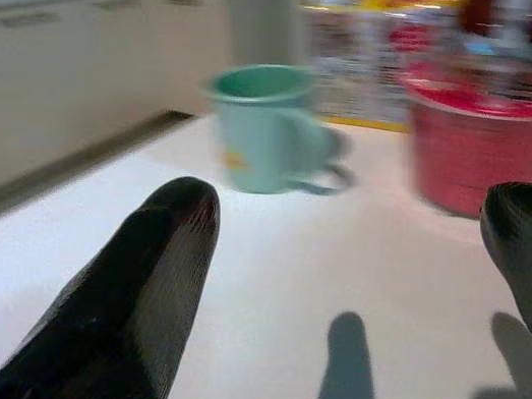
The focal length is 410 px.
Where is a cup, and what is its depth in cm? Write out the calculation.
Position in the image: (276, 146)
Endpoints: (224, 144), (316, 121)
Size in the image = √((316 - 224)² + (144 - 121)²) = 95 px
Physical size ≈ 7.1 cm
Distance from the camera = focal length · physical size / size in the image = 410 · 7.1 / 95 = 30.6 cm
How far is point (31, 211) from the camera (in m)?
0.308
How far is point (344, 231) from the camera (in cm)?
27.0
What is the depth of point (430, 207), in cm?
28.8
